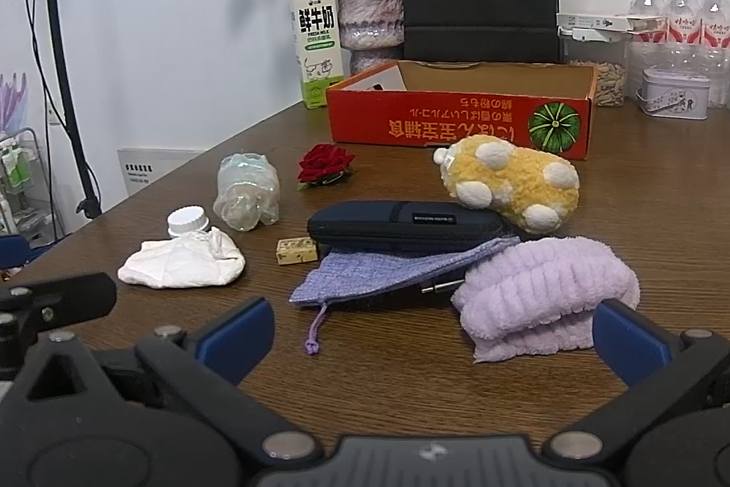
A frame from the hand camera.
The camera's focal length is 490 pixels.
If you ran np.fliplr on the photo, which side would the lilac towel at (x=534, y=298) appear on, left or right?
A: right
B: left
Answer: B
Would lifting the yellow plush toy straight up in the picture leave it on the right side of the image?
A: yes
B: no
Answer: A
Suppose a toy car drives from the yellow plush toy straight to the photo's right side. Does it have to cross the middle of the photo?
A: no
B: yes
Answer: A
